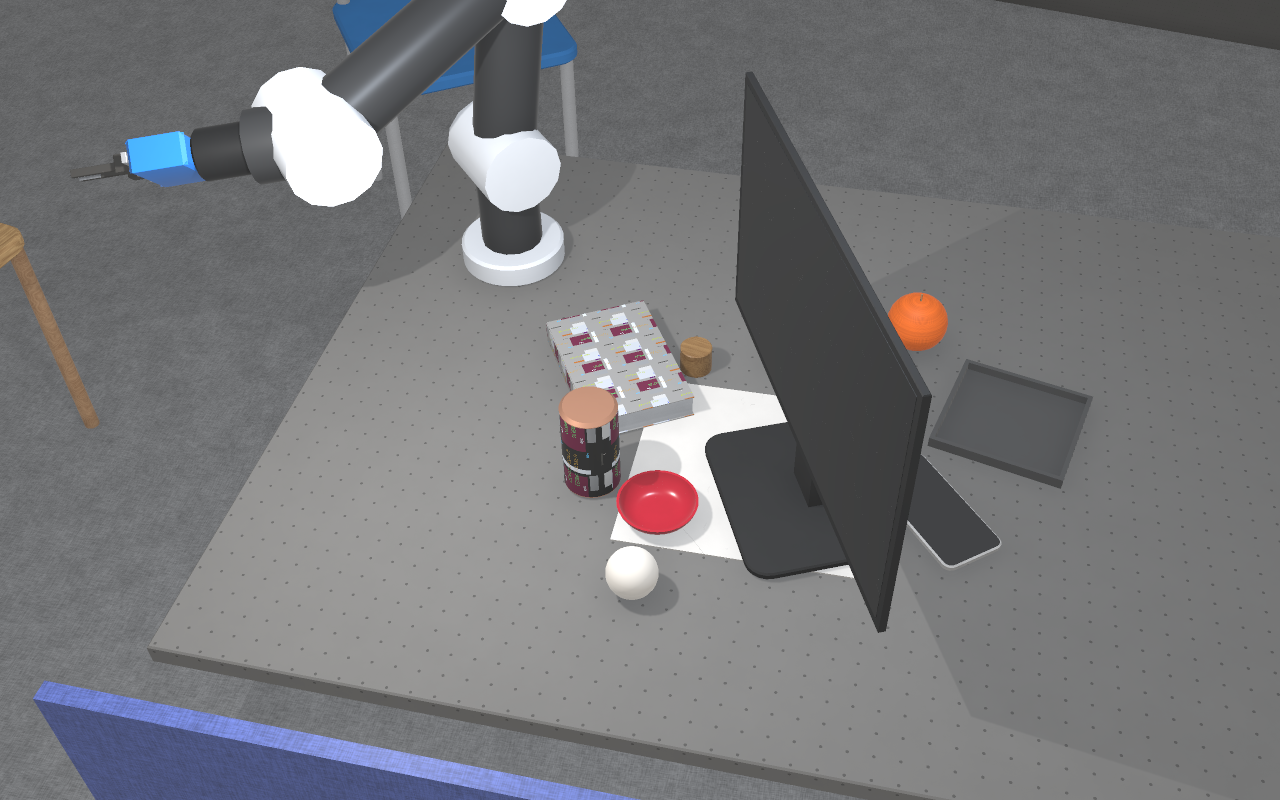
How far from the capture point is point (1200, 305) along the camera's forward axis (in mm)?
1715

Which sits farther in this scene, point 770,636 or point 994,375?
point 994,375

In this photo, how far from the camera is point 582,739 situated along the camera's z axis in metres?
1.282

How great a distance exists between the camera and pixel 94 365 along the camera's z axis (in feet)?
8.755

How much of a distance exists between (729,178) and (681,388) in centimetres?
49.8

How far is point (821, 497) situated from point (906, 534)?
0.466 ft

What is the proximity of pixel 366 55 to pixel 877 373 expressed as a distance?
0.681 metres

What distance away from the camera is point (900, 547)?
1.154 meters

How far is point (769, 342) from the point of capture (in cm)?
146.8

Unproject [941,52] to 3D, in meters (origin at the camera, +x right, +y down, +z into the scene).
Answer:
(0.823, -0.949, 3.523)

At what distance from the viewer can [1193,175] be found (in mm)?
3089

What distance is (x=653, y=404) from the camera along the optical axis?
1.550m

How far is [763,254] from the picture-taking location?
143.0 cm

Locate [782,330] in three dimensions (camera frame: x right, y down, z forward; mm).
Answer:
(155, -76, 1404)

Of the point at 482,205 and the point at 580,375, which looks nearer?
the point at 580,375

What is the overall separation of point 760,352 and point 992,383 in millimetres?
314

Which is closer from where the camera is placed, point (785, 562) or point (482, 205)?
point (785, 562)
